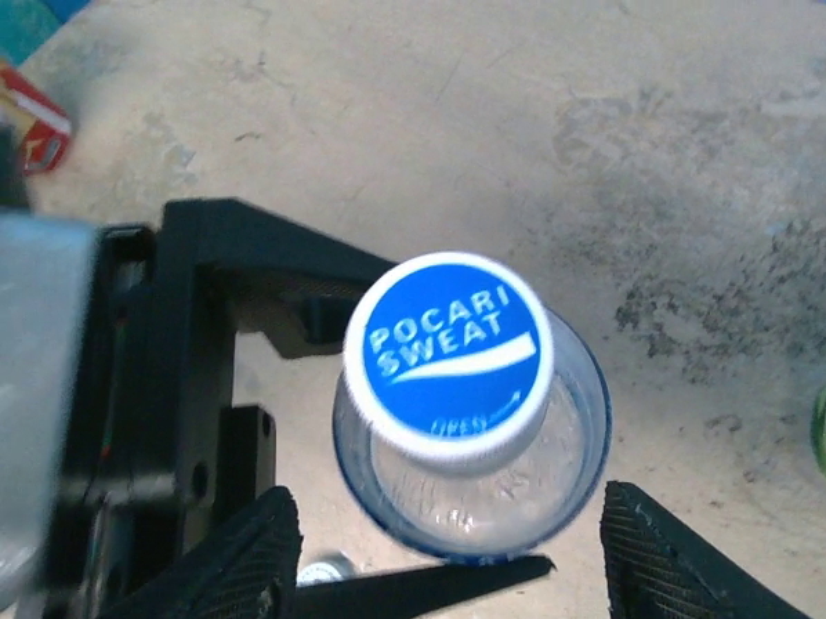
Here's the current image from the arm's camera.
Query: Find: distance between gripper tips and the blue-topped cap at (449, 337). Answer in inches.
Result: Approximately 1.5 inches.
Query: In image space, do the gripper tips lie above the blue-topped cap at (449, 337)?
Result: No.
